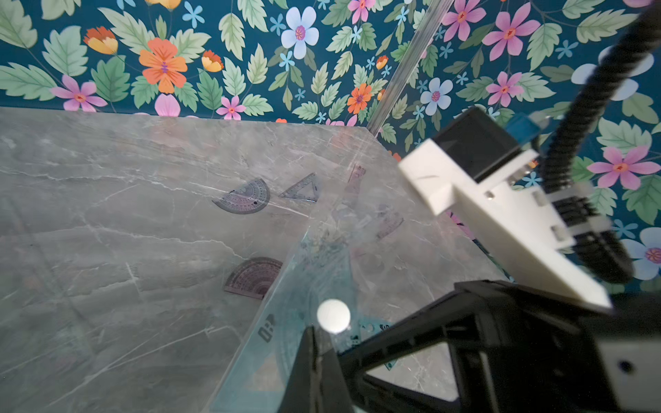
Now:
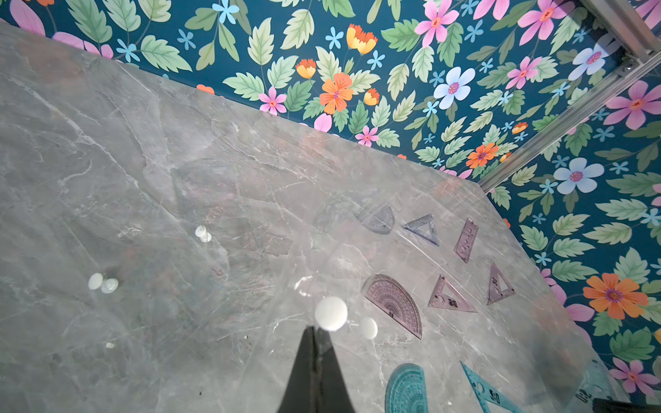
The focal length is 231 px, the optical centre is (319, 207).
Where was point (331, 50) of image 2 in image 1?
[123, 10]
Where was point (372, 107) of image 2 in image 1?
[219, 74]
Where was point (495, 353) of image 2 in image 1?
[384, 286]
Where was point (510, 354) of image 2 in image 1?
[400, 279]
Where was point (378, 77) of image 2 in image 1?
[208, 36]
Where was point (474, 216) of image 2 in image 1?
[362, 160]
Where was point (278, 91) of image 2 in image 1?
[78, 79]
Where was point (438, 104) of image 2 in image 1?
[292, 55]
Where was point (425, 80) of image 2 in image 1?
[264, 29]
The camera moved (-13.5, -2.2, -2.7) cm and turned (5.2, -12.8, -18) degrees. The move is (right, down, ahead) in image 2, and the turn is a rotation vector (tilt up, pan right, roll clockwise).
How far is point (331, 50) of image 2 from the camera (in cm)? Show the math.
In image 1: (123, 10)
Lens distortion: small, but non-square pixels can throw off triangulation
Depth ≈ 44.1 cm
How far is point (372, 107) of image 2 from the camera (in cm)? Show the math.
In image 1: (219, 74)
Lens distortion: small, but non-square pixels can throw off triangulation
Depth ≈ 53.4 cm
